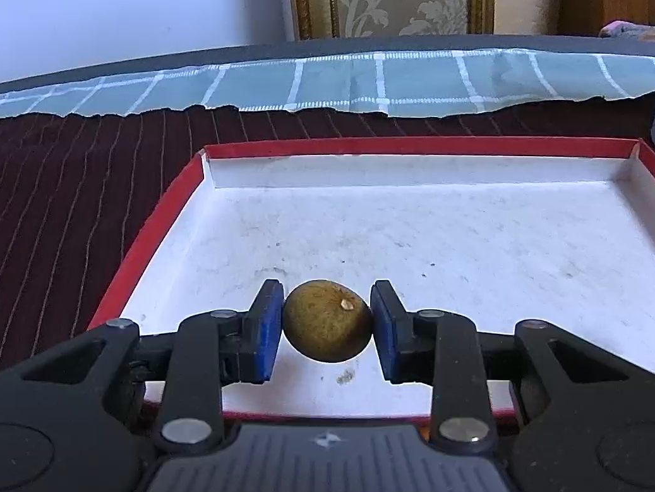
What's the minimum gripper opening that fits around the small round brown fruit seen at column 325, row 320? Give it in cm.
2.7 centimetres
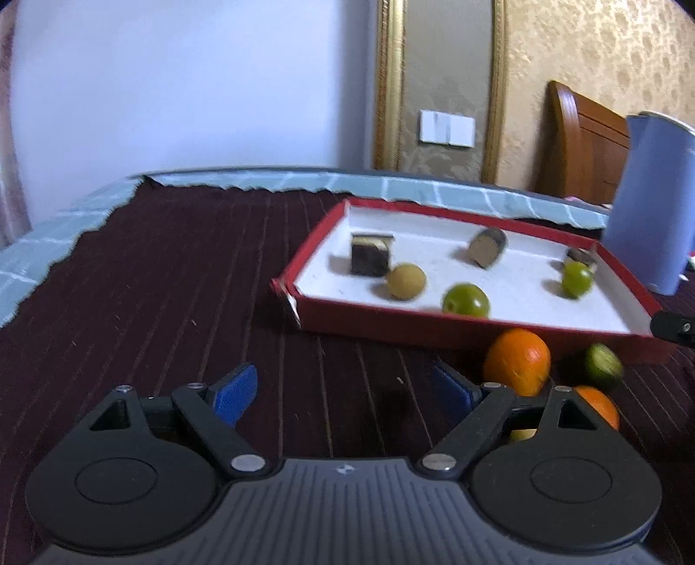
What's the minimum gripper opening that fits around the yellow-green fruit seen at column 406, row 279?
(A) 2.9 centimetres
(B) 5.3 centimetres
(A)
